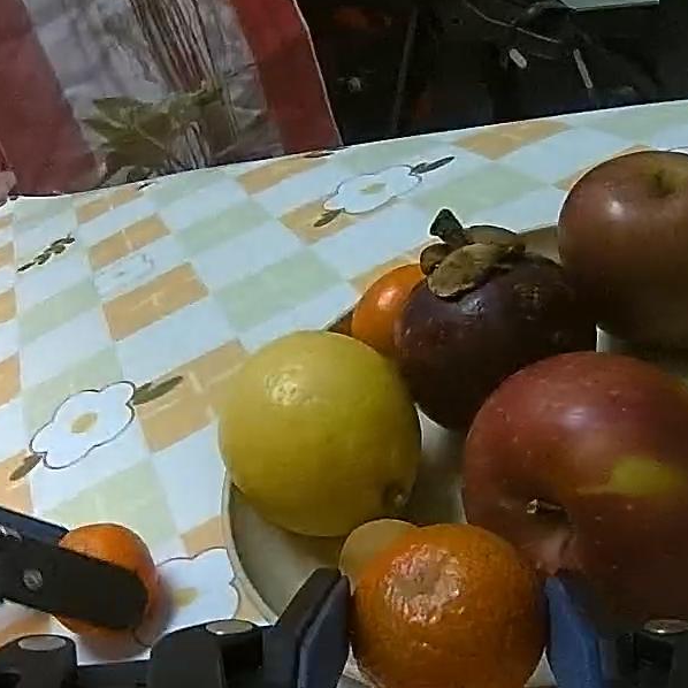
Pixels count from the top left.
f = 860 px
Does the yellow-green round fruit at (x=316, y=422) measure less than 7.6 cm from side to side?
yes
